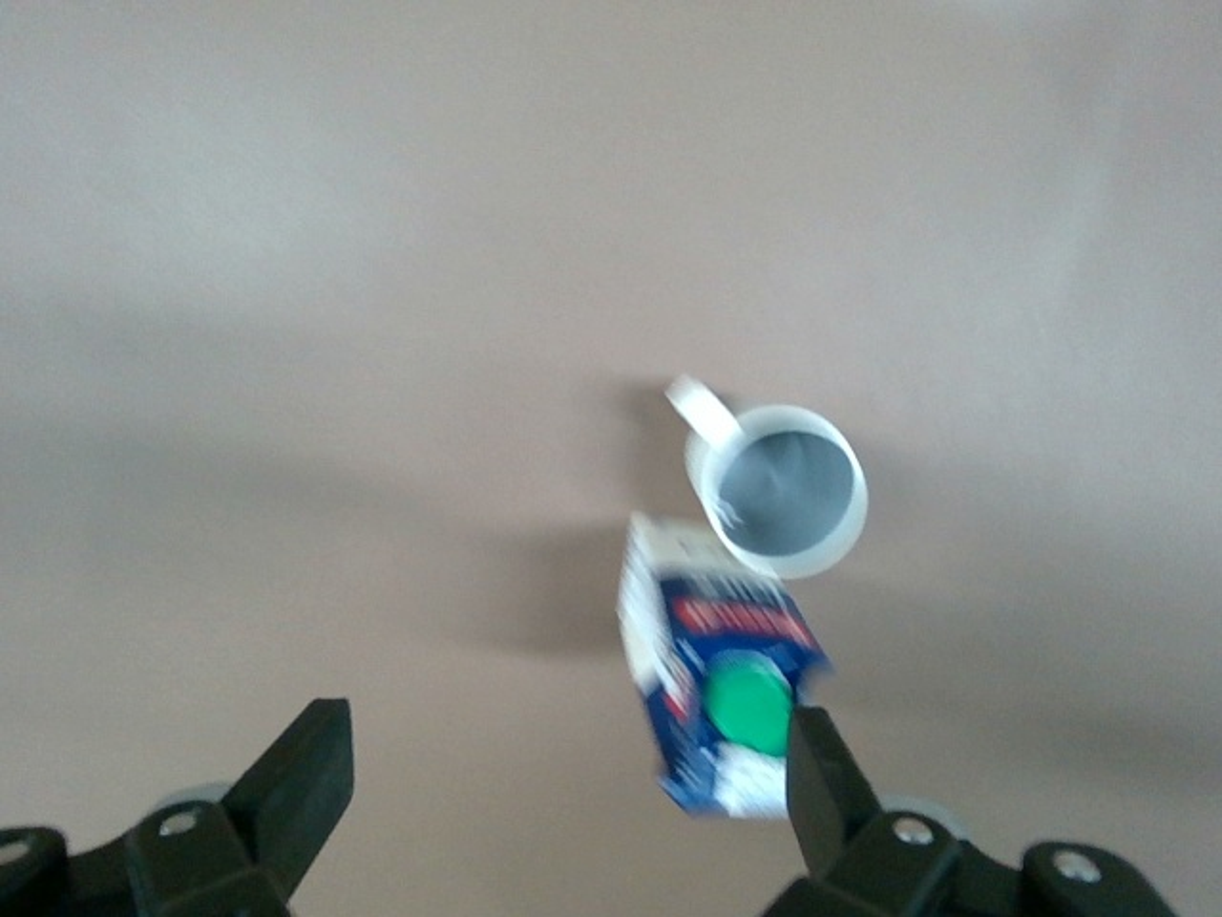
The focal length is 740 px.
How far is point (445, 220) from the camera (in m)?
0.441
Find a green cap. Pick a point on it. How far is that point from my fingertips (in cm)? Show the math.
Where the fingertips would meet: pixel (570, 746), depth ≈ 16.4 cm
Green cap: pixel (749, 696), depth ≈ 28.8 cm
Forward = object depth - fingertip depth = 28.8 - 16.4 = 12.4 cm
Right of the fingertips ≈ 6.2 cm
Down from the fingertips ≈ 2.7 cm
Straight-line distance = √(forward² + right² + down²) = √(12.4² + 6.2² + 2.7²) = 14.1 cm
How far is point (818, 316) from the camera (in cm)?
45.8
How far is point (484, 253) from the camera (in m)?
0.445
